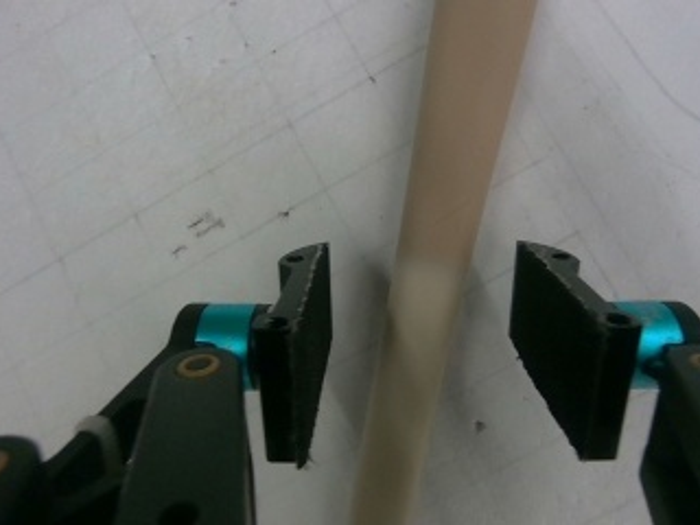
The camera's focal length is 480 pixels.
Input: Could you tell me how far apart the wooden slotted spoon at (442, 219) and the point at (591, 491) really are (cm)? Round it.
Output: 7 centimetres.
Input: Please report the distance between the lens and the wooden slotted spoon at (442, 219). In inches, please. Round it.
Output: 3 inches.
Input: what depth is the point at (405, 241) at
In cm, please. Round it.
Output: 9 centimetres.
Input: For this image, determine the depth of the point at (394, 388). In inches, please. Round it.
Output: 4 inches.
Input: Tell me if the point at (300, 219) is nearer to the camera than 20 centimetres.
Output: Yep.
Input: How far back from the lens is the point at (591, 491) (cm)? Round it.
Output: 10 centimetres.
